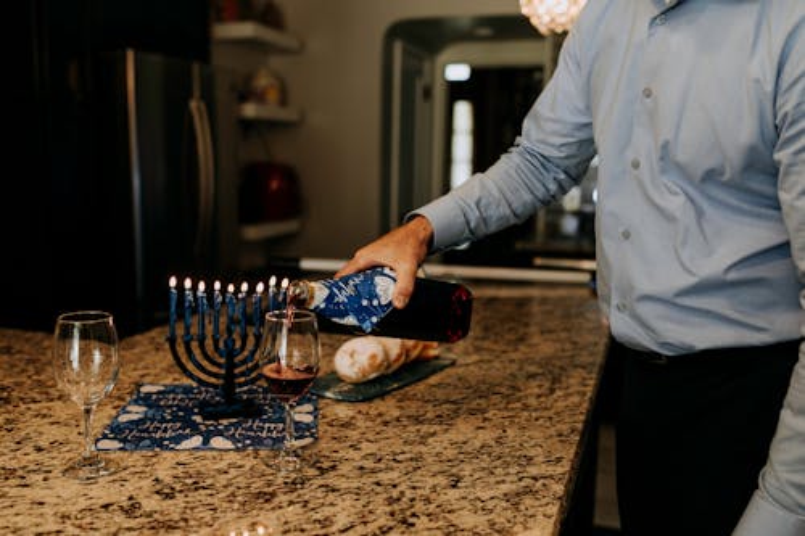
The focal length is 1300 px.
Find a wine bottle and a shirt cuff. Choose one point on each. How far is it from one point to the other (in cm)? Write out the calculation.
Wine bottle: pixel (379, 309), depth ≈ 177.4 cm
Shirt cuff: pixel (441, 222), depth ≈ 191.7 cm
Gap in the image plane ≈ 15.3 cm
Depth gap = 191.7 - 177.4 = 14.3 cm
Distance = √(gap in the image plane² + depth gap²) = √(15.3² + 14.3²) = 20.9 cm
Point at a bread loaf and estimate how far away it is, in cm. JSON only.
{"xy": [377, 356], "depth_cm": 195.5}
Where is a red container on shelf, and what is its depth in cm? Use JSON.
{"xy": [269, 193], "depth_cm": 463.0}
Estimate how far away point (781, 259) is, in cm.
168.7
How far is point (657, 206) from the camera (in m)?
1.74
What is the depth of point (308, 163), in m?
5.03
